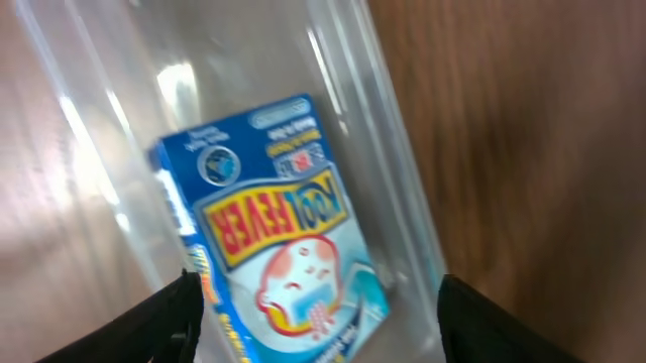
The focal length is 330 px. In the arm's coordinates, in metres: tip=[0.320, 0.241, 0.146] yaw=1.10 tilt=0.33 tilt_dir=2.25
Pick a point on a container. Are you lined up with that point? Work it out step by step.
Container: at (159, 65)
Spot straight below the gripper: (295, 213)
Error right in the picture: about -0.091 m
Error up in the picture: about 0.097 m
Picture right, in the arm's axes = (cos(yaw), sin(yaw)) = (cos(1.10), sin(1.10)) = (0.454, 0.891)
Picture up, in the arm's axes = (-sin(yaw), cos(yaw)) = (-0.891, 0.454)
Move = error right * picture right + error up * picture up = -0.091 * (0.454, 0.891) + 0.097 * (-0.891, 0.454) = (-0.128, -0.037) m
Target = tip + move = (0.320, 0.241) + (-0.128, -0.037) = (0.192, 0.204) m
Length of the move = sqrt((-0.128)^2 + (-0.037)^2) = 0.133 m
Lined up (within 0.02 m)? 0.133 >= 0.02, so no
